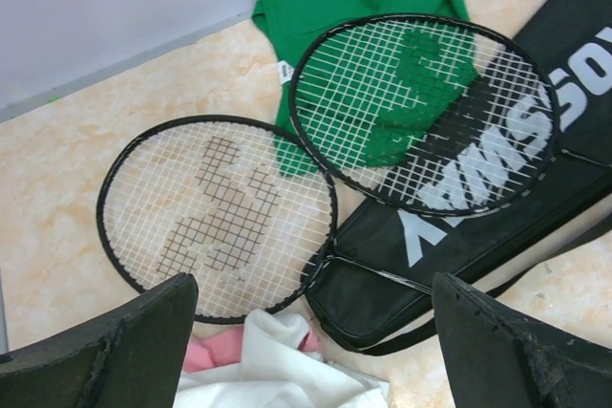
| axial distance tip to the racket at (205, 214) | 19.8 cm. |
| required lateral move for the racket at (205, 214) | Left. |
